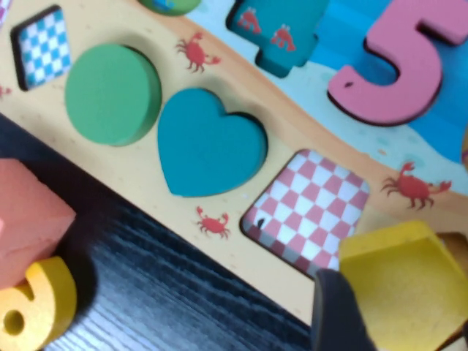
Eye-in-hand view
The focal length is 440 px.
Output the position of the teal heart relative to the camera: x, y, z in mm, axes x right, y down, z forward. (-4, -7, 101)
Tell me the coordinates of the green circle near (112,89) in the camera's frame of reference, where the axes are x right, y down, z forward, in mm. (-27, -21, 104)
